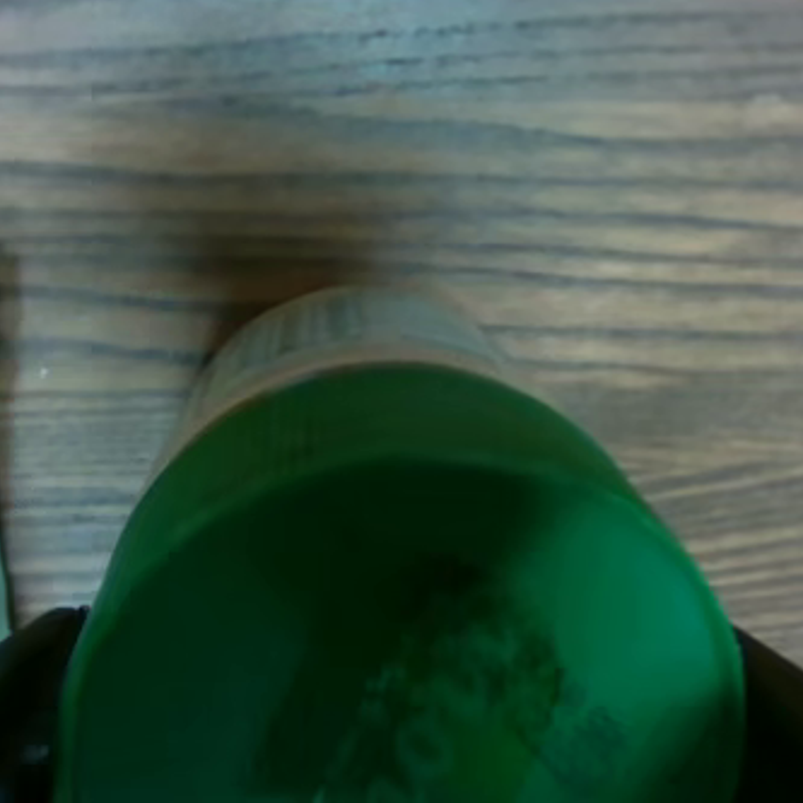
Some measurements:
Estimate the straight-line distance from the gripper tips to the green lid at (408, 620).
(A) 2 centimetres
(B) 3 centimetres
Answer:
(B)
